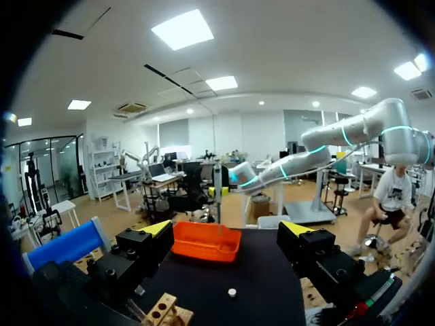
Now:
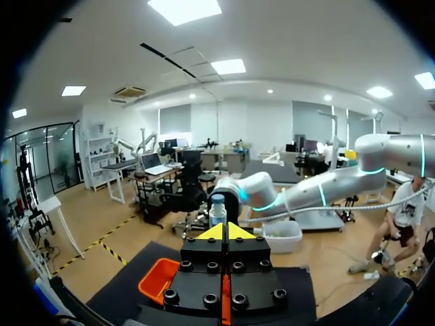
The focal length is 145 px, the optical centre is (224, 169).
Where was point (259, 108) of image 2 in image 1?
[253, 119]
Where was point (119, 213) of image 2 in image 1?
[127, 218]
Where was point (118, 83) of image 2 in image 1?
[122, 99]
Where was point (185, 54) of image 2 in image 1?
[183, 74]
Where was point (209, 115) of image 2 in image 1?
[206, 128]
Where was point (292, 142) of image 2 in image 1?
[285, 149]
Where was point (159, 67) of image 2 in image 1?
[159, 85]
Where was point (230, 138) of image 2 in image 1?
[227, 149]
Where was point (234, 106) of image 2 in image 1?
[229, 119]
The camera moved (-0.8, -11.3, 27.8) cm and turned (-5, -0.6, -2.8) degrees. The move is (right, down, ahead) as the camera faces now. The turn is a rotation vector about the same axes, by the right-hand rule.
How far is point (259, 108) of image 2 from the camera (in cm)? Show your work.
Same point in image 1: (253, 119)
Lens distortion: too large to triangulate
Depth ≈ 449.4 cm
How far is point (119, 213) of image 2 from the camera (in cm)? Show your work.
Same point in image 1: (127, 218)
Lens distortion: too large to triangulate
Depth ≈ 200.4 cm
